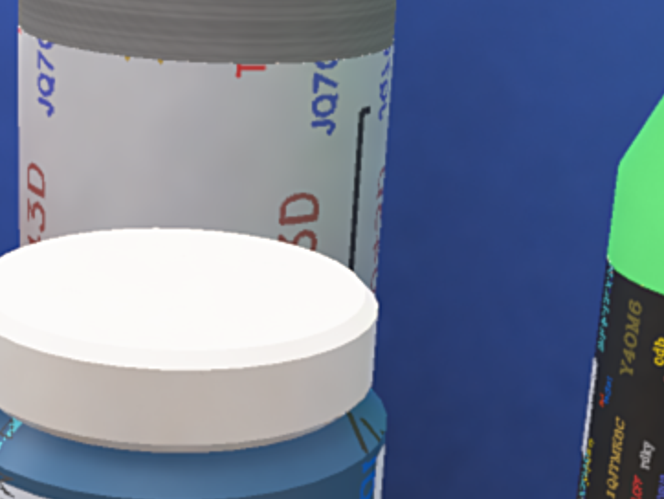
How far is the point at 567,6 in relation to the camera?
16.24 inches

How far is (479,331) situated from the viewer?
44.5 cm

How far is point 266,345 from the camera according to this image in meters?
0.211

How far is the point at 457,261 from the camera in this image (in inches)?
17.40

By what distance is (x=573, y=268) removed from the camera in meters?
0.429

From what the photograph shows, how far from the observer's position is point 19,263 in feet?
0.784

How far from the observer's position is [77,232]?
0.347 m

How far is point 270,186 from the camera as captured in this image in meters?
0.340
